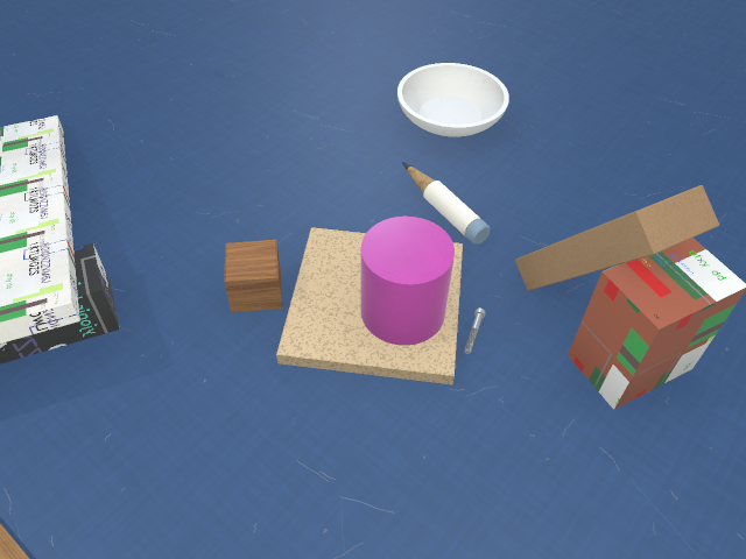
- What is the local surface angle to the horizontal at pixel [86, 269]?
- 0°
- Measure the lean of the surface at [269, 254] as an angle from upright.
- 87°
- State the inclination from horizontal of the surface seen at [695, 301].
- 0°
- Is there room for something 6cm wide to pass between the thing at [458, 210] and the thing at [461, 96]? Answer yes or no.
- no
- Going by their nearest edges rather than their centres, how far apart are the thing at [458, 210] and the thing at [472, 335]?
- 5cm
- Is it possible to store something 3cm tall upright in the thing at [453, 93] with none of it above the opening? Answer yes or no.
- no
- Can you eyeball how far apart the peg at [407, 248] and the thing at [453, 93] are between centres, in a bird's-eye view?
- 20cm
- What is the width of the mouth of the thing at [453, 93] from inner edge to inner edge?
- 8cm
